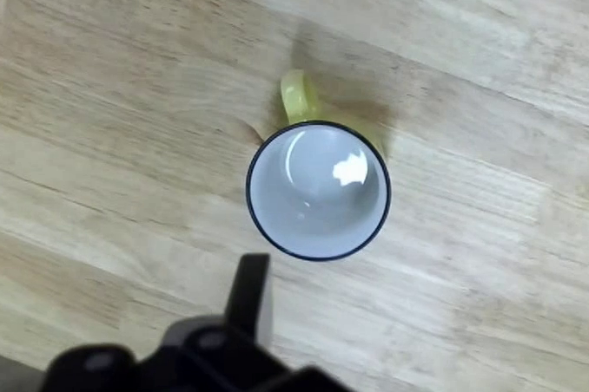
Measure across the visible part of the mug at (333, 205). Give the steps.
True span ≈ 9.5 cm
Endpoints: (268, 139), (369, 241)
Apparent span = √((369 − 268)² + (241 − 139)²) = 144 px
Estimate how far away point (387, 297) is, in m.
0.529
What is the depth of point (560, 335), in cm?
52.3
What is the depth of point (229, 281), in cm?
54.0
